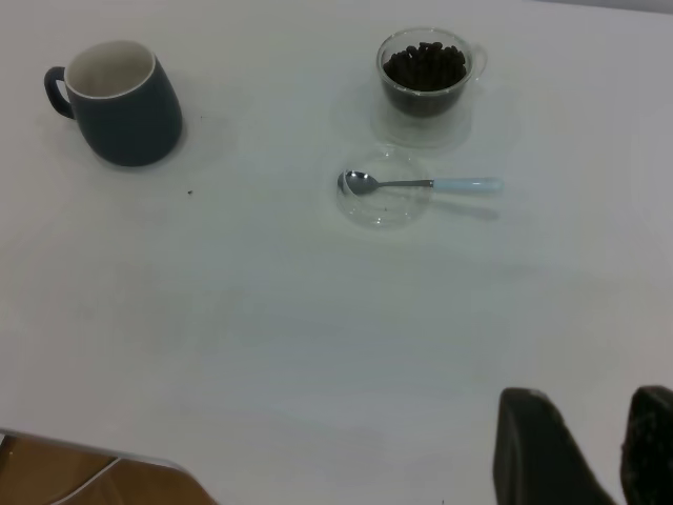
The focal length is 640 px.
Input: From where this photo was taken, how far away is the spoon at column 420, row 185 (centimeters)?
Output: 58.2
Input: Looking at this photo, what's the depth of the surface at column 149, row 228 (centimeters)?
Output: 56.9
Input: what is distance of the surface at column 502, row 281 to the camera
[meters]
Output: 0.527
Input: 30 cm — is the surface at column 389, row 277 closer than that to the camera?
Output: Nope.
